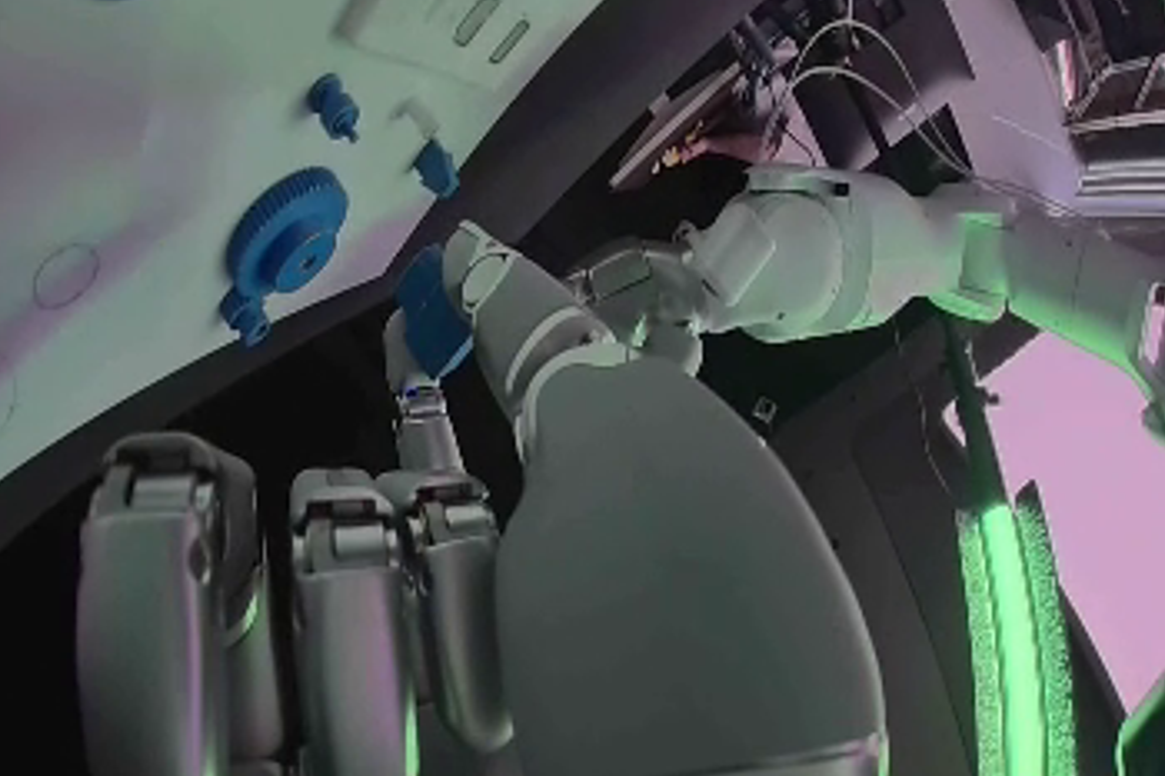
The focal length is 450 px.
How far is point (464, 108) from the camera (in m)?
0.229
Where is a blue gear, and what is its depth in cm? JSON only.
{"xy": [291, 228], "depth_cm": 16.8}
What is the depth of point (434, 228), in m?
0.364
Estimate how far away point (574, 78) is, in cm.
30.5
